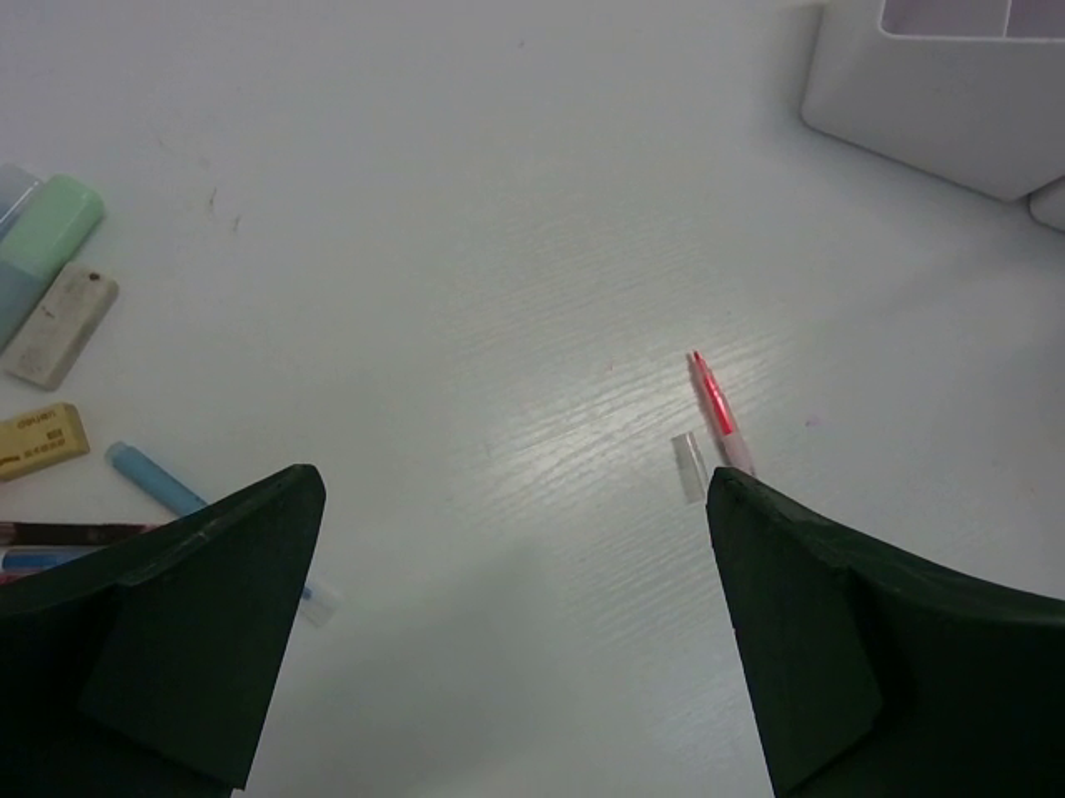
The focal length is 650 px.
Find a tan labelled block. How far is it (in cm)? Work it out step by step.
Pixel: (37, 441)
Endpoints: (28, 412), (46, 467)
Size in the image = √((46 - 28)² + (467 - 412)²) = 58 px
True size ≈ 2.4 cm
Depth = focal length × true size / size in the image = 650 × 2.4 / 58 = 26.9 cm
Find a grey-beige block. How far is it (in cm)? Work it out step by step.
Pixel: (64, 325)
Endpoints: (24, 380), (96, 272)
Size in the image = √((96 - 24)² + (380 - 272)²) = 130 px
True size ≈ 5.5 cm
Depth = focal length × true size / size in the image = 650 × 5.5 / 130 = 27.5 cm
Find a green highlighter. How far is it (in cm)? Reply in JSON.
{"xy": [50, 225], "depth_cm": 28.1}
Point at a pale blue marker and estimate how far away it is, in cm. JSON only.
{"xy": [158, 482], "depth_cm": 27.6}
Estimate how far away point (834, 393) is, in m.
0.337
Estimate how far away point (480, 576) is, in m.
0.293
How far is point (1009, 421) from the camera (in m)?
0.350
